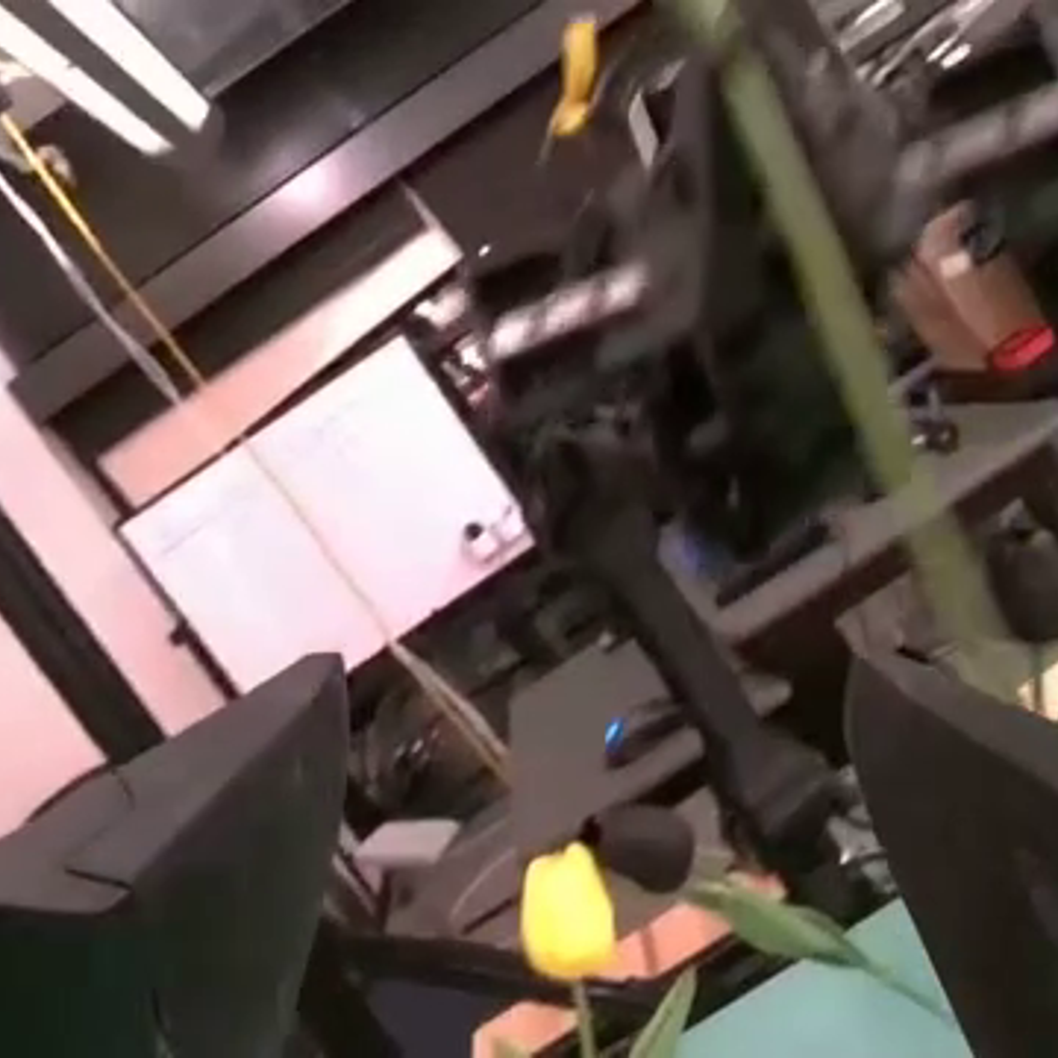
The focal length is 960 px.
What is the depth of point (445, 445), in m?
3.316
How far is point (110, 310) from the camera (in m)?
3.482
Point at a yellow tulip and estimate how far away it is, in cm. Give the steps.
Location: (565, 909)
Endpoints: (560, 854), (573, 980)
Apparent size = sqrt((573 - 560)**2 + (980 - 854)**2) = 127 px
True size ~ 4.7 cm
Distance from the camera = focal length * true size / apparent size = 960 * 4.7 / 127 = 35.5 cm
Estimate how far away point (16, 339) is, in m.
3.555
